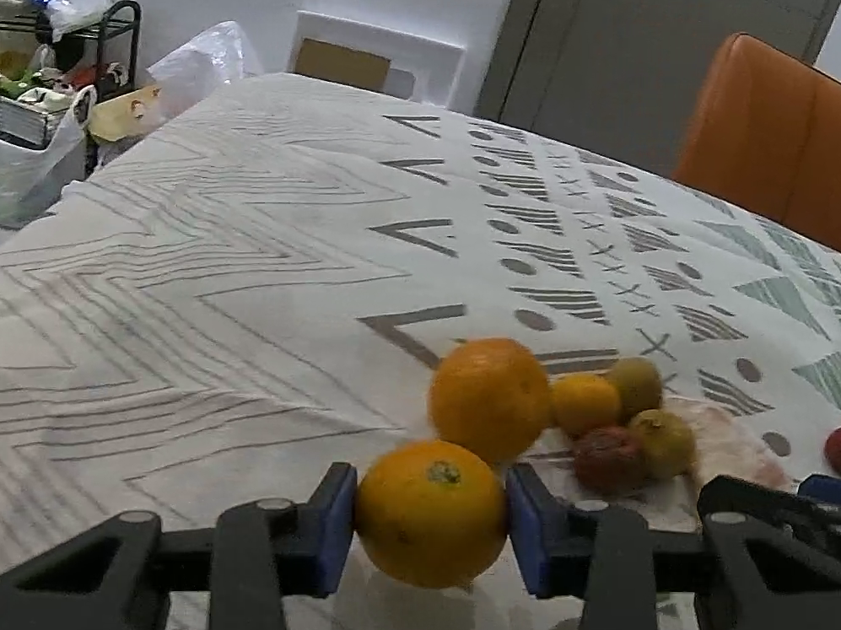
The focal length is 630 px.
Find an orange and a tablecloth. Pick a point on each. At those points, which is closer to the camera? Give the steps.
Orange: at (433, 513), depth ~ 12.7 cm
Tablecloth: at (188, 306), depth ~ 22.6 cm
Comparison: 12.7 < 22.6
Closer to the camera: orange
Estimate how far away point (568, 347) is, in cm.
26.5
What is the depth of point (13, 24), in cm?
135.3
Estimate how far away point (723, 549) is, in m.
0.08
